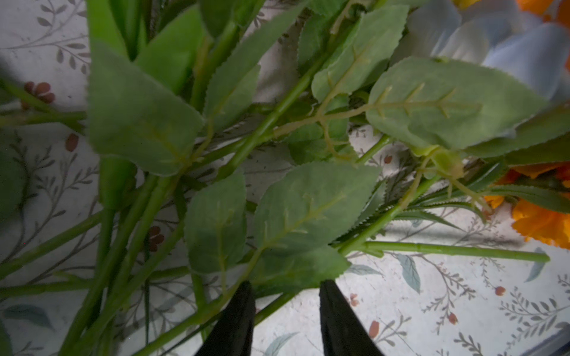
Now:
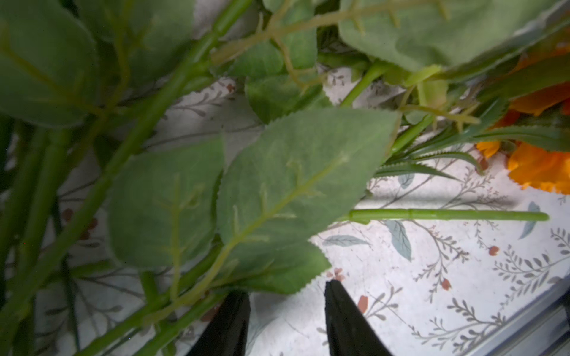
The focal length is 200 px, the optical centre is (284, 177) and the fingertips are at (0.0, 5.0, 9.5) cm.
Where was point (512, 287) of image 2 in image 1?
[518, 328]
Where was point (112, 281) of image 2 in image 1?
[170, 287]
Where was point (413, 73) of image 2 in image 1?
[421, 148]
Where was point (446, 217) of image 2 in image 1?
[451, 252]
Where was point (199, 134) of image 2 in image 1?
[247, 172]
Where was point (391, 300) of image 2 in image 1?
[400, 327]
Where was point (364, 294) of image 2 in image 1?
[375, 319]
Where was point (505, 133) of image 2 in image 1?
[505, 190]
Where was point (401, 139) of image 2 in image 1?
[419, 190]
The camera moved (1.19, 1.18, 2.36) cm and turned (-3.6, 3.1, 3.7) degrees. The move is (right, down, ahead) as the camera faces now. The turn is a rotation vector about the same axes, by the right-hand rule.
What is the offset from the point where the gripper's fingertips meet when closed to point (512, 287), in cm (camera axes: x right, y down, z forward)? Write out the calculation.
Same point in image 1: (518, 328)
Lens distortion: small
Corrected for the turn = (518, 328) rotated by (3.6, -3.1, -3.7) degrees = (493, 288)
Parallax in x = 493 - 512 = -19 px
Pixels from centre = 493 - 284 = 209 px
Depth = (focal length * move right - pixels from centre * move ahead) / parallax = (200 * 1.19 - 209 * 2.36) / (-19) = (238 - 493.24) / (-19) = -255.24 / (-19) = 13.4 cm
Right of the camera: about 15.4 cm
Down from the camera: about 6.9 cm
From the fingertips = (right, down, depth) - fingertips = (15.4, 6.9, 13.4) - (0.0, 5.0, 9.5) = (15.4, 1.9, 3.9) cm
Would the fingertips close on that exact spot? no
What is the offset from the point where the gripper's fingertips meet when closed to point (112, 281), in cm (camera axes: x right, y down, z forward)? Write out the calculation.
Same point in image 1: (170, 287)
Lens distortion: small
Corrected for the turn = (170, 287) rotated by (3.6, -3.1, -3.7) degrees = (166, 282)
Parallax in x = 166 - 112 = 54 px
Pixels from centre = 166 - 284 = -118 px
Depth = (focal length * move right - pixels from centre * move ahead) / parallax = (200 * 1.19 - (-118) * 2.36) / 54 = (238 - (-278.48)) / 54 = 516.48 / 54 = 9.6 cm
Right of the camera: about -8.3 cm
Down from the camera: about 4.7 cm
From the fingertips = (right, down, depth) - fingertips = (-8.3, 4.7, 9.6) - (0.0, 5.0, 9.5) = (-8.3, -0.3, 0.1) cm
Would the fingertips close on that exact spot? no
